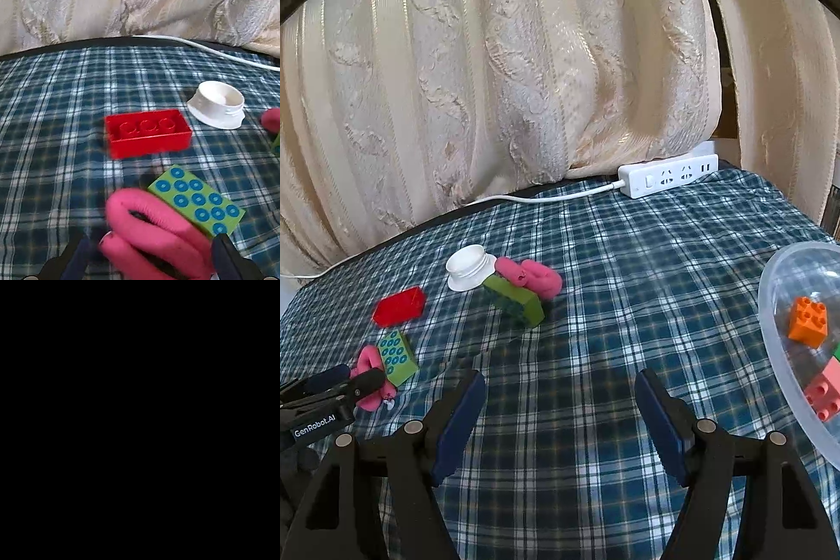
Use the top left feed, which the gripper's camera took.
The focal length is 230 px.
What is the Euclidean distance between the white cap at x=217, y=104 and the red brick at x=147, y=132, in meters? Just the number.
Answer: 0.082
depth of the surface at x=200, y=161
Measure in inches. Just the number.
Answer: 7.2
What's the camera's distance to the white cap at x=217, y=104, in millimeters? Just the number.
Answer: 211
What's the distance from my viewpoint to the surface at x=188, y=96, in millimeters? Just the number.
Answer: 255
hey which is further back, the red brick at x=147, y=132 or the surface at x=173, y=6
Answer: surface at x=173, y=6
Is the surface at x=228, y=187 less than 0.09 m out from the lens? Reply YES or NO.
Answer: NO
